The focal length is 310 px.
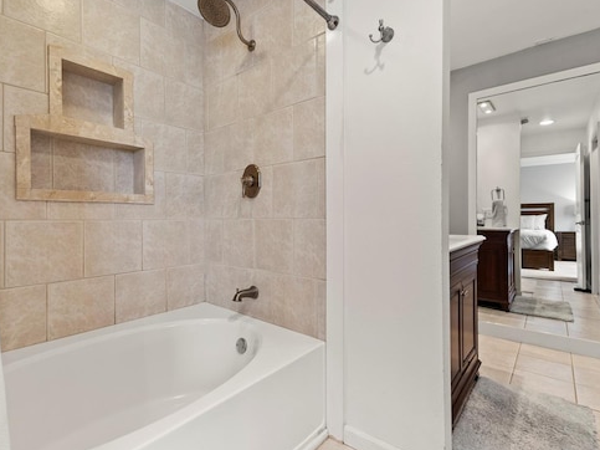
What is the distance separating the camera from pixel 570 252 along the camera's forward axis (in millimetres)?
2530

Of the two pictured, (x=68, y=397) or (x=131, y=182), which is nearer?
(x=68, y=397)

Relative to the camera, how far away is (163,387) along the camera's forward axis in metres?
1.58

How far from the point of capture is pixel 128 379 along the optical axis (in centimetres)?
148

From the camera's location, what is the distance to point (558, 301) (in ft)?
8.33

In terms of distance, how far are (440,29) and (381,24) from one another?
0.21 m

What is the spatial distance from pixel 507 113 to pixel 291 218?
7.44ft

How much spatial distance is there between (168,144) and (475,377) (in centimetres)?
230

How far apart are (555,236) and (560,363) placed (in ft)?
3.13

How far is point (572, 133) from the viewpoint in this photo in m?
2.42

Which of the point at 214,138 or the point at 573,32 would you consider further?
the point at 573,32

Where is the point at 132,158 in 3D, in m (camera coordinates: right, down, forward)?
(-0.98, -0.39, 1.74)

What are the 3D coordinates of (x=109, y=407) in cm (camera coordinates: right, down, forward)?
(-89, 85, 141)

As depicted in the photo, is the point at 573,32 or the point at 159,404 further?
the point at 573,32

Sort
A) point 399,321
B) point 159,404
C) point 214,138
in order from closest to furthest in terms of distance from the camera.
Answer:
1. point 399,321
2. point 159,404
3. point 214,138

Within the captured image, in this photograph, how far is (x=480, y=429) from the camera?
151 cm

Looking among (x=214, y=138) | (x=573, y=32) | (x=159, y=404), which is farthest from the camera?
(x=573, y=32)

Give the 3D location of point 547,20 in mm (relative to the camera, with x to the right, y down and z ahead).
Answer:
(1717, -1432, 2254)

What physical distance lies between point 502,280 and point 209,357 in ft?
7.78

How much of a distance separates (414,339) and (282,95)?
1.30m

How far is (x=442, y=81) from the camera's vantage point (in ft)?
3.73

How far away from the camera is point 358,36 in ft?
4.36

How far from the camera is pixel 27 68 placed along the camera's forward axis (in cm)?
130
